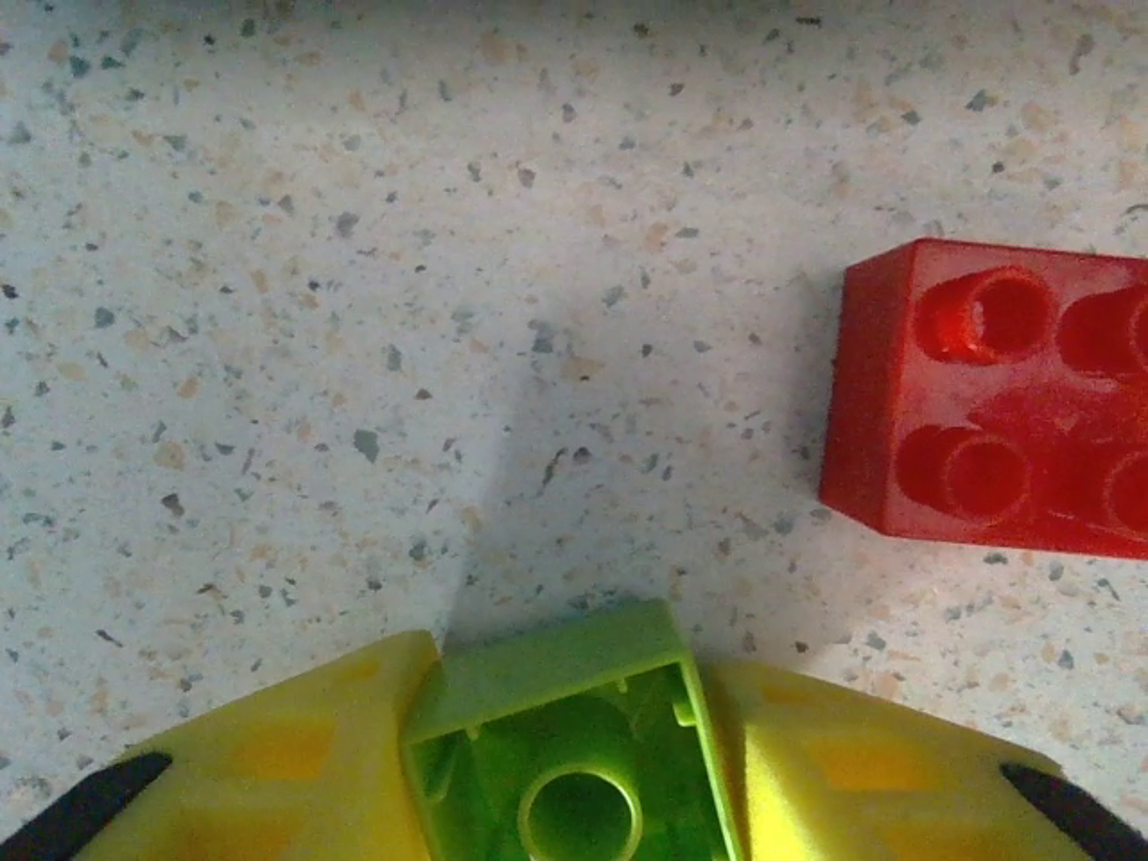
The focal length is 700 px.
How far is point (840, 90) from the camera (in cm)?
8.8
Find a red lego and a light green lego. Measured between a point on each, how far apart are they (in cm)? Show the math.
Red lego: at (996, 422), depth ≈ 7.0 cm
Light green lego: at (547, 691), depth ≈ 7.4 cm
Gap in the image plane ≈ 5.4 cm
Depth gap = 7.4 − 7.0 = 0.4 cm
Straight-line distance = √(gap in the image plane² + depth gap²) = √(5.4² + 0.4²) = 5.4 cm
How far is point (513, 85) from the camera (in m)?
0.09
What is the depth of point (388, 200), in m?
0.09
